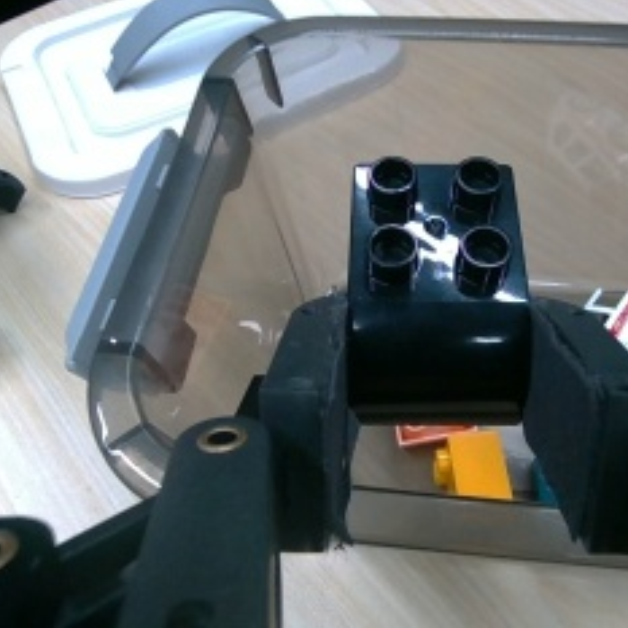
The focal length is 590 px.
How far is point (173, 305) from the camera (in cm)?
15.3
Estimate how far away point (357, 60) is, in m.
0.204
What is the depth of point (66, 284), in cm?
30.1
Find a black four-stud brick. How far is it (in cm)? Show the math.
Position in the image: (437, 297)
Edge pixels: (349, 292), (526, 292)
Apparent size = 526 - 349 = 177 px
True size ≈ 3.2 cm
Distance from the camera = focal length * true size / apparent size = 590 * 3.2 / 177 = 10.7 cm
